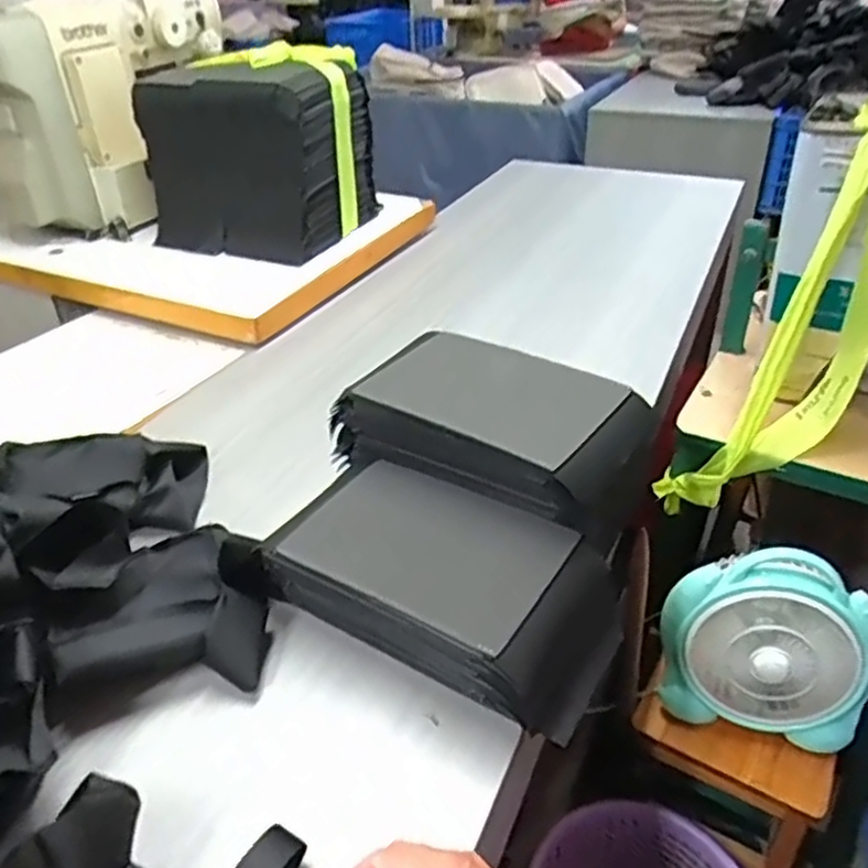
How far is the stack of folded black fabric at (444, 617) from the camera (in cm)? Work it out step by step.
Opposite edges: (297, 514), (604, 676)
Actual span ≈ 30.6 cm
Span in pixels = √((604 − 297)² + (676 − 514)²) = 347 px
Focal length ≈ 740 px
Distance from the camera = focal length × actual span / span in pixels = 740 × 30.6 / 347 = 65.3 cm
